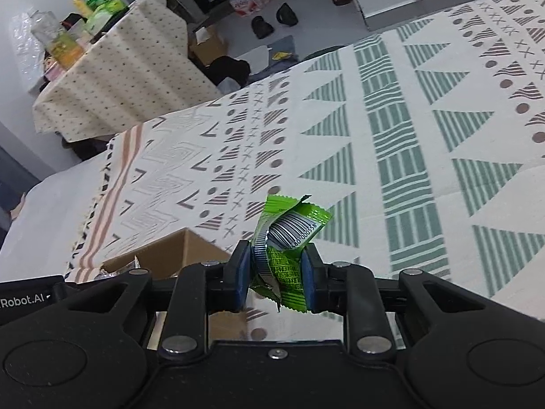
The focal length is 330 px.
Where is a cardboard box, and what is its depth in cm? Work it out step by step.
Location: (212, 47)
Opposite edges: (194, 54), (220, 37)
Size in pixels = sqrt((220 - 194)^2 + (54 - 37)^2) = 31 px
Real size: about 19.3 cm
Distance = focal length * real size / size in pixels = 330 * 19.3 / 31 = 205.5 cm
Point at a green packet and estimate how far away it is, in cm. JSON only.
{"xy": [289, 222], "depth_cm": 14.1}
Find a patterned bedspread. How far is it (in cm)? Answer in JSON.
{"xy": [459, 142], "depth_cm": 32.5}
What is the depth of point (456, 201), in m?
0.287
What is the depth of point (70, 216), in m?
0.742
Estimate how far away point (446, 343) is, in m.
0.052
